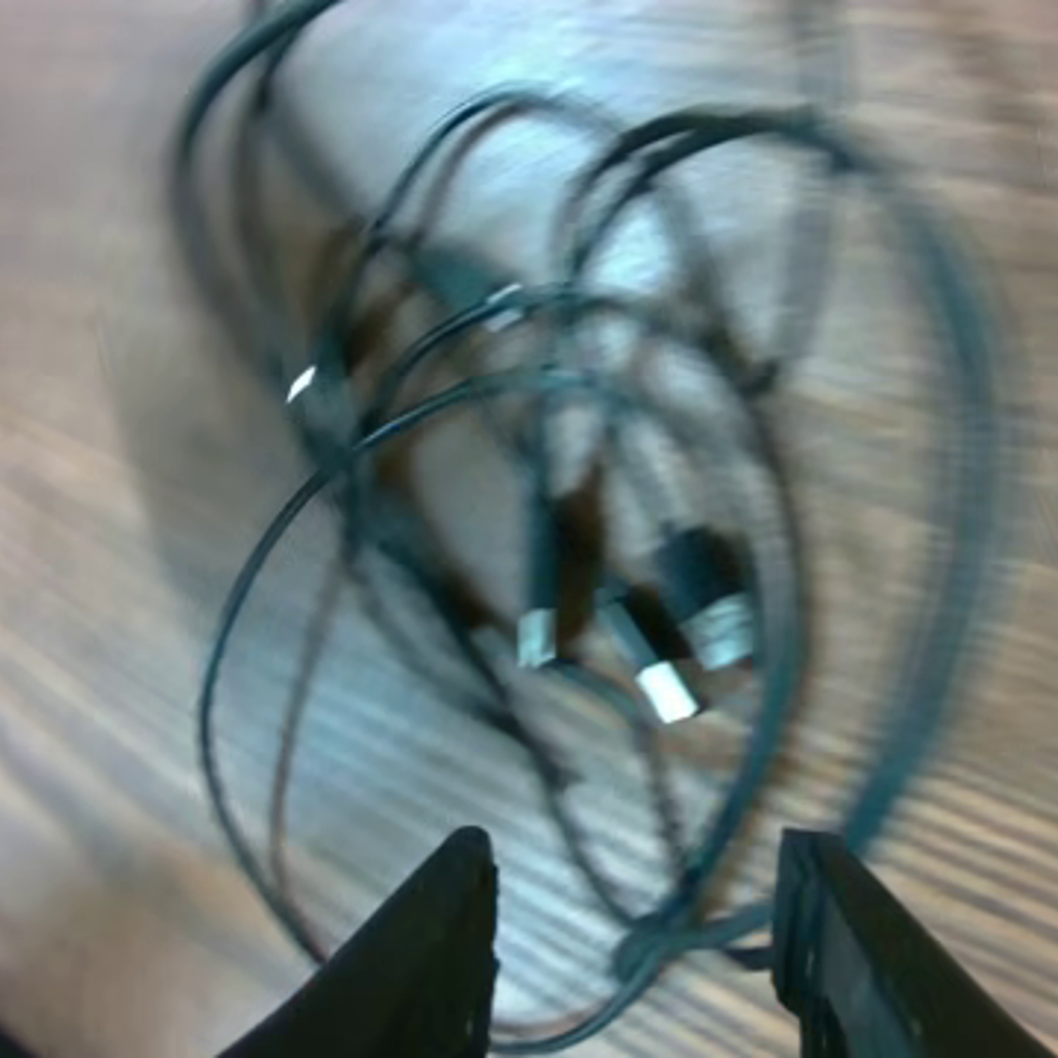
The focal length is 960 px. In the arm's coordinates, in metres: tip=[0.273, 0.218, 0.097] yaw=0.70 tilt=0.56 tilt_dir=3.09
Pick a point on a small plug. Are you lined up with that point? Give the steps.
Small plug: at (700, 583)
Spot straight below the gripper: (874, 673)
Gap right in the picture: about -0.036 m
Gap up in the picture: about 0.017 m
Picture right, in the arm's axes = (cos(yaw), sin(yaw)) = (cos(0.70), sin(0.70)) = (0.765, 0.644)
Picture up, in the arm's axes = (-sin(yaw), cos(yaw)) = (-0.644, 0.765)
Move = gap right * picture right + gap up * picture up = -0.036 * (0.765, 0.644) + 0.017 * (-0.644, 0.765) = (-0.038, -0.010) m
New position = tip + move = (0.273, 0.218) + (-0.038, -0.010) = (0.235, 0.208) m
Length of the move = sqrt((-0.038)^2 + (-0.010)^2) = 0.039 m
Lined up (within 0.02 m)? 0.039 >= 0.02, so no
